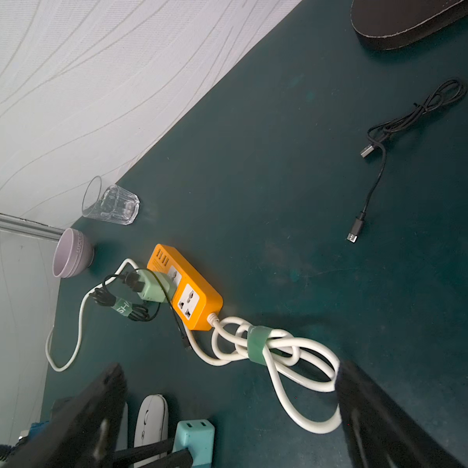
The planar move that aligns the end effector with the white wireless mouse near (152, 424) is 10.3 centimetres to the left and 29.2 centimetres down.
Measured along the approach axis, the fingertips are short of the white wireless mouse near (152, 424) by 14.3 centimetres.
